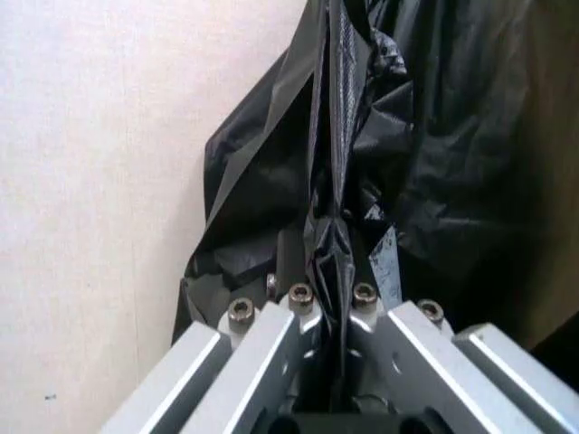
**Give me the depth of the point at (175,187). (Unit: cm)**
19.9 cm

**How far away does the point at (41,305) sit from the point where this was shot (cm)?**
19.6 cm

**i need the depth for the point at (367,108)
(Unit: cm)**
11.6 cm

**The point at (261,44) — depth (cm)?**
19.1 cm

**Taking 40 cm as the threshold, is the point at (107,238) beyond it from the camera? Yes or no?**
no

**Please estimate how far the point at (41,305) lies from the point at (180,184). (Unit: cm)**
11.0 cm

